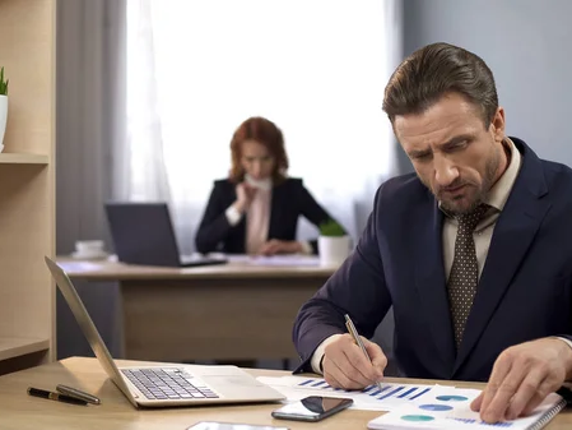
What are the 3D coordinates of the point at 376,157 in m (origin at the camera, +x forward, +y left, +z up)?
(6.21, -0.54, 0.34)

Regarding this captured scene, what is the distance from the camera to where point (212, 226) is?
5.57 m

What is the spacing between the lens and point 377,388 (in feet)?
6.02

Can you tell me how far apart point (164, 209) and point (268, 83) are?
196cm

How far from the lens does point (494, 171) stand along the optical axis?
205cm

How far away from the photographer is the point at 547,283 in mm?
2019

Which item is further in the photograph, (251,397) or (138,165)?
(138,165)

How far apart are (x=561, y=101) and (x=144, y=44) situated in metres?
2.42

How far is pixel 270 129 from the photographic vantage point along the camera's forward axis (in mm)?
5645

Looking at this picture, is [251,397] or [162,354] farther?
[162,354]

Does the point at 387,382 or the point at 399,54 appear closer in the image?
the point at 387,382

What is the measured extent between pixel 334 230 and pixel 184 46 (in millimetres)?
1990

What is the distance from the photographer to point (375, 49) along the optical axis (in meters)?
6.18

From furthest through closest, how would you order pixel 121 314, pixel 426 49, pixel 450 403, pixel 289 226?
pixel 289 226
pixel 121 314
pixel 426 49
pixel 450 403

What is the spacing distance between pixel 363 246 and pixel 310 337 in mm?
330

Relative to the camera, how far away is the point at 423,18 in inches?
251

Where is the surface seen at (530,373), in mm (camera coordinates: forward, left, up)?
(1589, -374, -241)

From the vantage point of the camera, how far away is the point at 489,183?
203 centimetres

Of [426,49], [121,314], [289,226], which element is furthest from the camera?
[289,226]

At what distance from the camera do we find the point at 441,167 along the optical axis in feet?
6.38

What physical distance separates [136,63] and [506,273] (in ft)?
14.3

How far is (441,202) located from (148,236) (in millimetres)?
2641

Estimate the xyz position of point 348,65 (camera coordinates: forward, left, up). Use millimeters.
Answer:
(6164, -370, 883)
